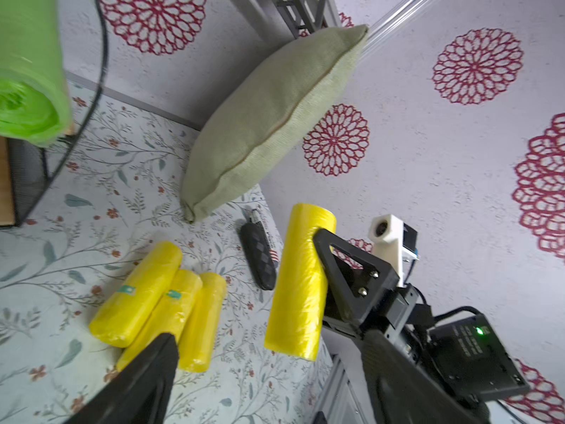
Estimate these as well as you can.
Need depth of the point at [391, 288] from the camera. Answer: 0.223 m, roughly.
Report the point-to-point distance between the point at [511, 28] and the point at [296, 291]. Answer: Just about 0.784 m.
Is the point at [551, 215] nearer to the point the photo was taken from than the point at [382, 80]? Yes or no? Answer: Yes.
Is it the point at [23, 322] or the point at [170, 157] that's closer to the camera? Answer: Should be the point at [23, 322].
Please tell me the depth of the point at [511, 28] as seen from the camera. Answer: Looks like 0.564 m.
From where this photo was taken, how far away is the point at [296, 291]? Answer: Approximately 0.208 m.
